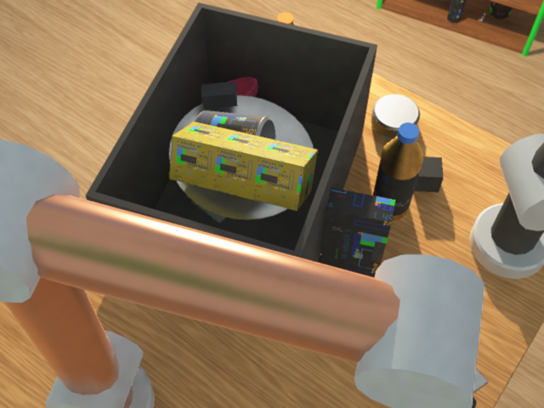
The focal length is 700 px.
How far into the scene is the can located at <393, 115>, counting from the camera?
1256 millimeters
From where the camera sits, does the box located at <356, 231> lie nearer than pixel <99, 167>? True or false?
true
How distant is the can located at <393, 115> from the block located at <219, 95>?
334 millimeters
In this picture, how far from the camera is the bottle located at <399, 169>?
1059 millimeters
I want to know how far pixel <314, 90> is from the camera.
1212 millimeters
What depth would a depth sensor at the camera report for the block located at <219, 95>?
1109 millimeters
